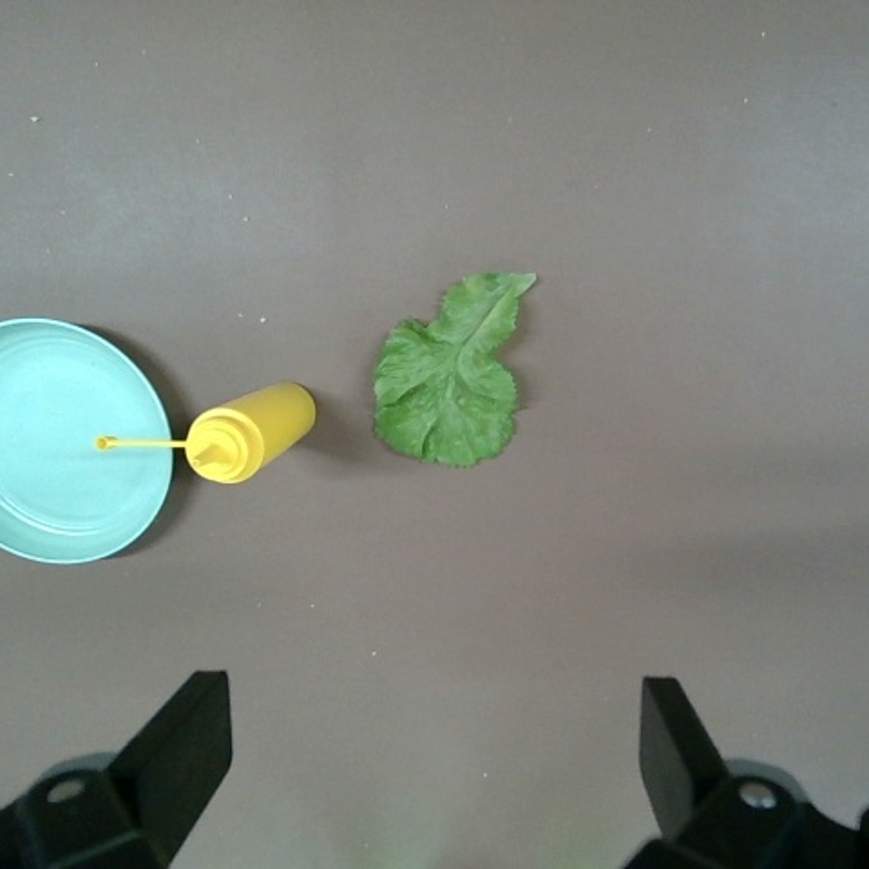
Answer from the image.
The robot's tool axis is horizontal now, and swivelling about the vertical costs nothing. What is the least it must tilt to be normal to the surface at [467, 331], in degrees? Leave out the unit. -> 75
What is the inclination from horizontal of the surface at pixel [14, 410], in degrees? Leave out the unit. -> 2
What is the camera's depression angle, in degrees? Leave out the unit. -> 78
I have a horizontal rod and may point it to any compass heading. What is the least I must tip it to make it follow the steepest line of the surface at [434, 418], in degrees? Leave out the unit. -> 9
